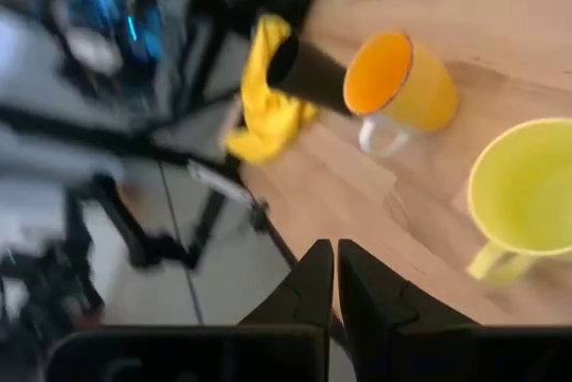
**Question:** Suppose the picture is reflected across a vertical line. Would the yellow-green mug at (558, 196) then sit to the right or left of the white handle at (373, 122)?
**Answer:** Left.

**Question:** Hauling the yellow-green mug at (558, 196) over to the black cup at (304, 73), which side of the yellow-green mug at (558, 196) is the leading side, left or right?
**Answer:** Left.

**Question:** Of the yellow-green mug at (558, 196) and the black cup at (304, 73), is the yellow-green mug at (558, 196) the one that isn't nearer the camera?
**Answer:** No.

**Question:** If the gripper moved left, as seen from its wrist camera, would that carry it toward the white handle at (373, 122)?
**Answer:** No.

